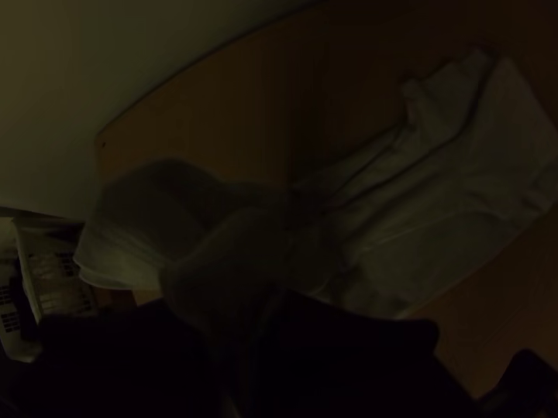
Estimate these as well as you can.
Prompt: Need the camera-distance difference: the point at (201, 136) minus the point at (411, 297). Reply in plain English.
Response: Roughly 6.7 cm.

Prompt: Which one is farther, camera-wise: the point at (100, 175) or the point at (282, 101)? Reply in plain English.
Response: The point at (100, 175) is deeper.

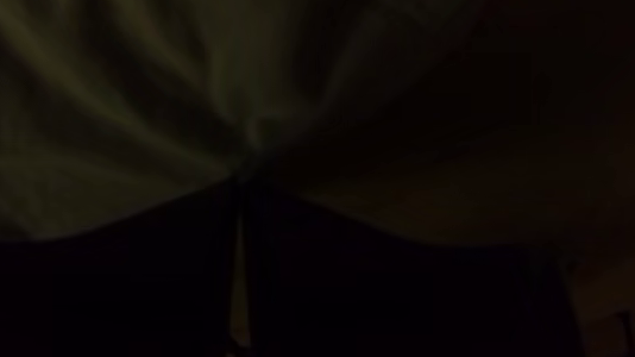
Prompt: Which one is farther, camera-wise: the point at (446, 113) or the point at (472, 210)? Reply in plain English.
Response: The point at (472, 210) is deeper.

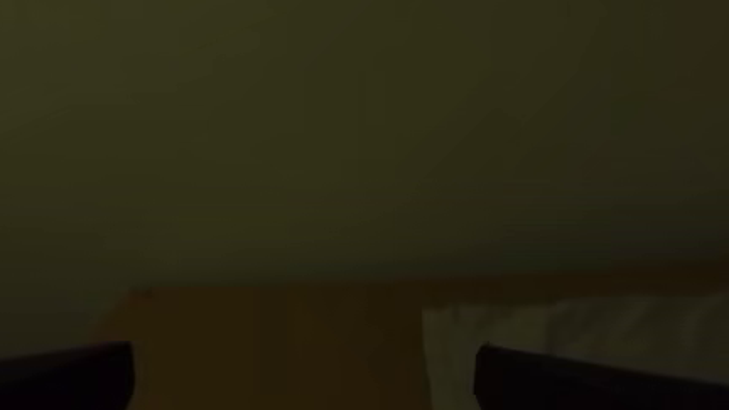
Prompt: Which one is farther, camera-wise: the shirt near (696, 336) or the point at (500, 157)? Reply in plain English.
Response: The point at (500, 157) is deeper.

